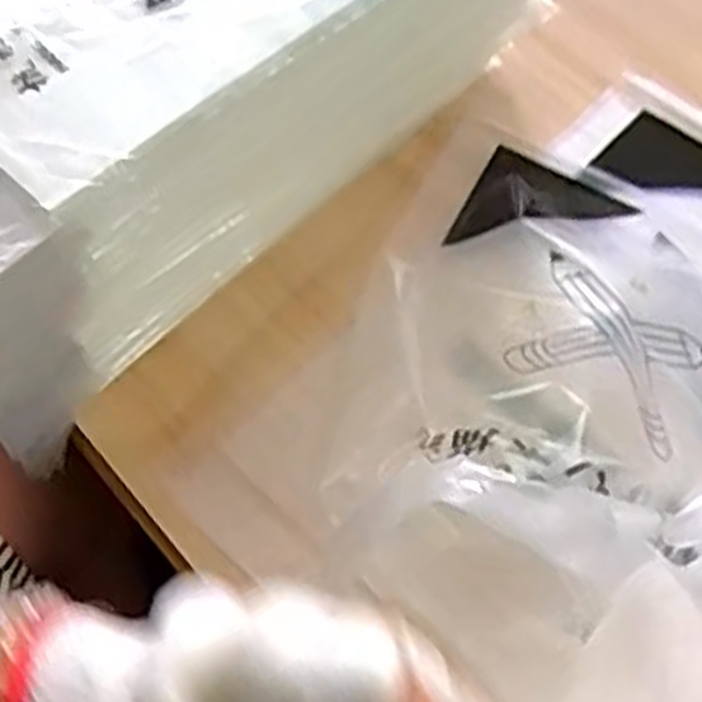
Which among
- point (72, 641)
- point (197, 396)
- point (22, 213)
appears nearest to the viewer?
point (72, 641)

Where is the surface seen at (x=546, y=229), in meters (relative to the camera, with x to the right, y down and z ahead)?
(0.129, -0.083, 0.680)

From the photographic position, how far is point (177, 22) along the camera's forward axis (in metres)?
0.429

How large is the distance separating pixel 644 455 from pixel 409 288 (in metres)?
0.170

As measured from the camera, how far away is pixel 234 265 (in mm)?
620

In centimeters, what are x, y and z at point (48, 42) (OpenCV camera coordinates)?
(-13.6, -13.9, 41.8)

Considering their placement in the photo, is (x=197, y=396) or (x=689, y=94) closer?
(x=197, y=396)

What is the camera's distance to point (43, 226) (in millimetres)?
368

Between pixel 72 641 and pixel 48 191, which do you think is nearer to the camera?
pixel 72 641

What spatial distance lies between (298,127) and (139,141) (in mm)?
177

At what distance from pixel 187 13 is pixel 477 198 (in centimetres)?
31.8

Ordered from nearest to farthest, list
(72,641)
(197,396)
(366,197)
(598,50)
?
(72,641), (197,396), (366,197), (598,50)

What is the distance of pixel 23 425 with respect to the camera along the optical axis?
0.545m

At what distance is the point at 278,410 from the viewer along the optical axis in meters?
0.596

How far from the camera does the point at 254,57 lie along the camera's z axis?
0.428 meters

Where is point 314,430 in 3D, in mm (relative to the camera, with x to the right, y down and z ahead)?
(-22, 45, 555)

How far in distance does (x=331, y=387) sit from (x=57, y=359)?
161 millimetres

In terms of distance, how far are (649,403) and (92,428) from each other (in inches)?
12.71

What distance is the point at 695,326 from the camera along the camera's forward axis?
657 mm

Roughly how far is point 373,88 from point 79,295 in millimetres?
227

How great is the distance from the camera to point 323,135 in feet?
1.938

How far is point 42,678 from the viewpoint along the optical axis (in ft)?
0.979

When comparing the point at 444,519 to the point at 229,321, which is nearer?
the point at 444,519
